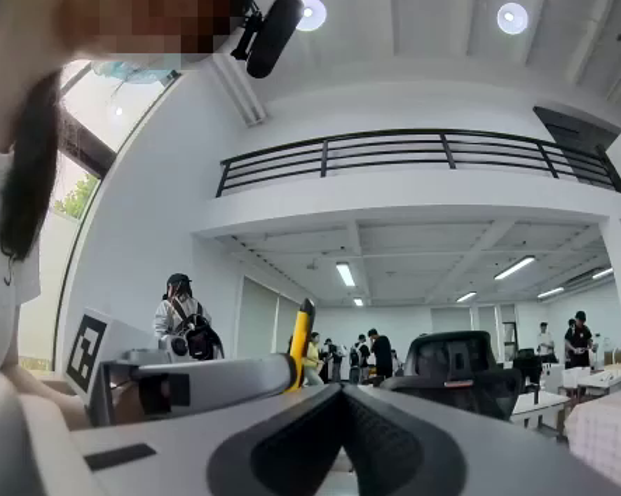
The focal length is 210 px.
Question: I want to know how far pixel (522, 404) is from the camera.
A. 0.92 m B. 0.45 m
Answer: A.

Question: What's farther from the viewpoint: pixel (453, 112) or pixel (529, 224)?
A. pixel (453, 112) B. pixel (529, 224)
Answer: A.

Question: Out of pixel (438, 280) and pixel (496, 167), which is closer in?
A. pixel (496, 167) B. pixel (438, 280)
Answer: A.

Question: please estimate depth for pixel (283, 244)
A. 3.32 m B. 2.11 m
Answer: A.

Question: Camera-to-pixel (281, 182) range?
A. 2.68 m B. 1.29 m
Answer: A.

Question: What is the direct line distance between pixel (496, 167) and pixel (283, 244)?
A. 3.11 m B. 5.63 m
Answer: A.

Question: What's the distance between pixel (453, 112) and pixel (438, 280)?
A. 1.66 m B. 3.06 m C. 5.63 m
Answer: B.

